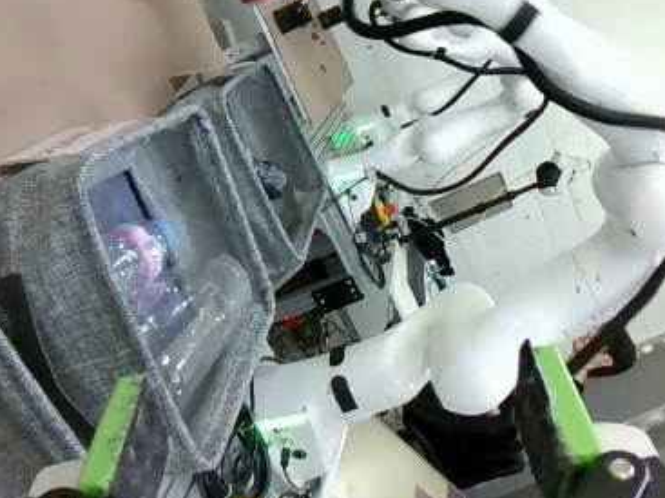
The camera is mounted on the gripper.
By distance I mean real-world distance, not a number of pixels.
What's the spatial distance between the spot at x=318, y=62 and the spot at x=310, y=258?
Approx. 734 millimeters.

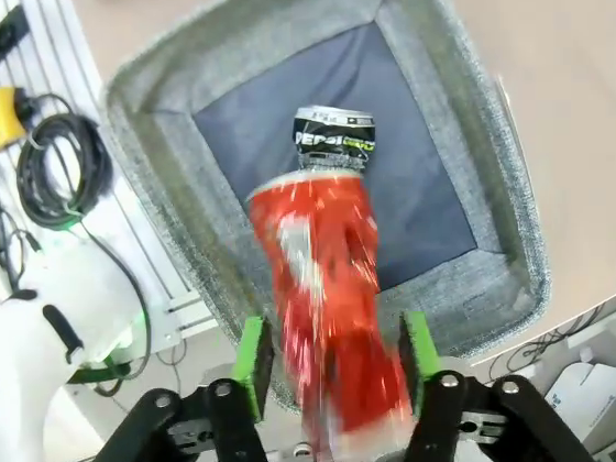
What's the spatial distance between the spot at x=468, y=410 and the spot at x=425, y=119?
Approx. 243 millimeters.

